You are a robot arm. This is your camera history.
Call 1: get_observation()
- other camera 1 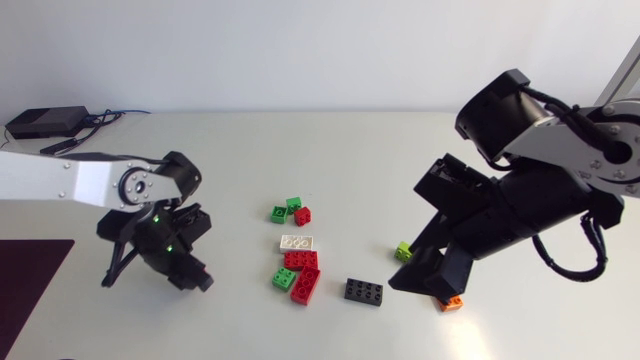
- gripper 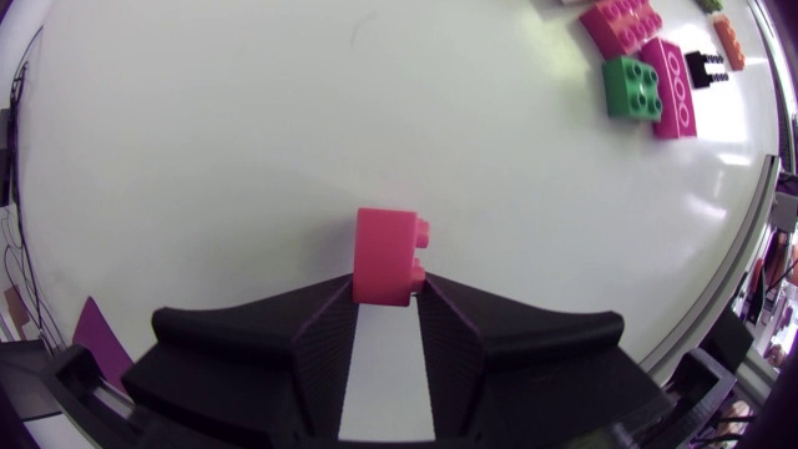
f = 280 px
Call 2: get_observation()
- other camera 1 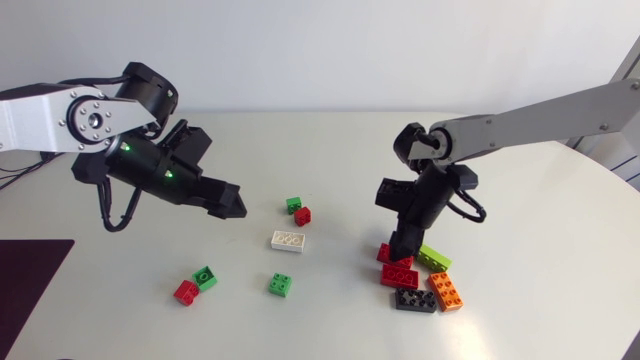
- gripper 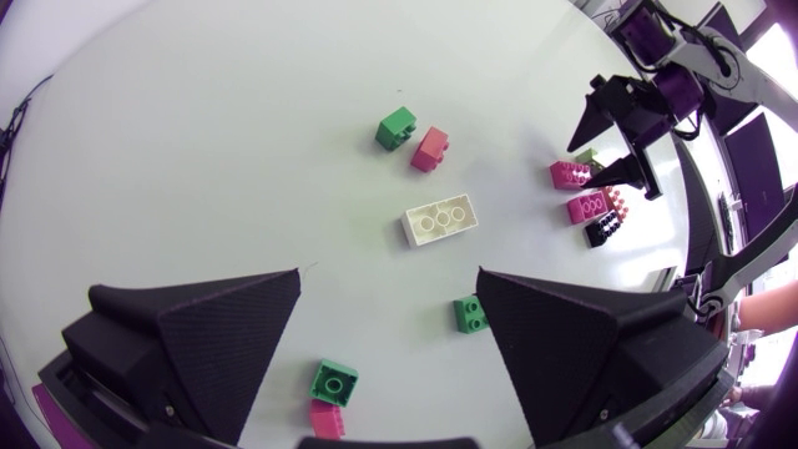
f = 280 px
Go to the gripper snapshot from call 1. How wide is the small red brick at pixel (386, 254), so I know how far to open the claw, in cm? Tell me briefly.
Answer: Around 2.2 centimetres across.
